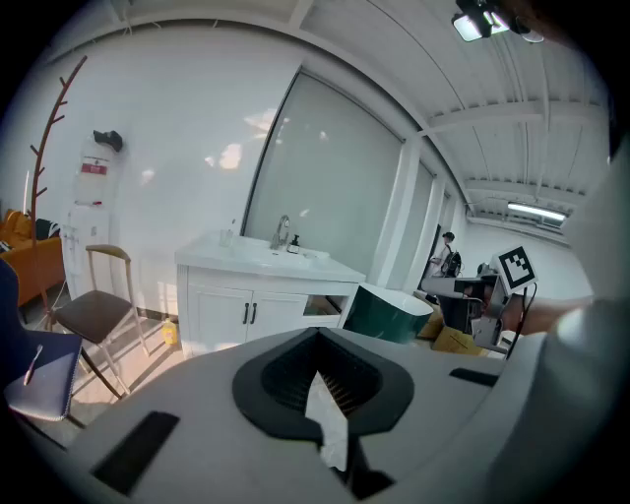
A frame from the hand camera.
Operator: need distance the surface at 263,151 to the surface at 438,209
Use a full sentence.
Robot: The distance from the surface at 263,151 to the surface at 438,209 is 2.82 metres.
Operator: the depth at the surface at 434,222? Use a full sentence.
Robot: The distance from the camera to the surface at 434,222 is 2.18 metres.
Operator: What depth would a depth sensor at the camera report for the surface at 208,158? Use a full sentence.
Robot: From the viewpoint of this photo, the surface at 208,158 is 0.77 metres away.
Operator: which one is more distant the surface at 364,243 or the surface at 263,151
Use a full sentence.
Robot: Comparing the surface at 364,243 with the surface at 263,151, the object at greater depth is the surface at 364,243.
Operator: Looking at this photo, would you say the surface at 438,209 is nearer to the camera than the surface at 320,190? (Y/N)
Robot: N
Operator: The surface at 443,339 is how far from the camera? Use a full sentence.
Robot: Seen from the camera, the surface at 443,339 lies at a depth of 1.35 metres.
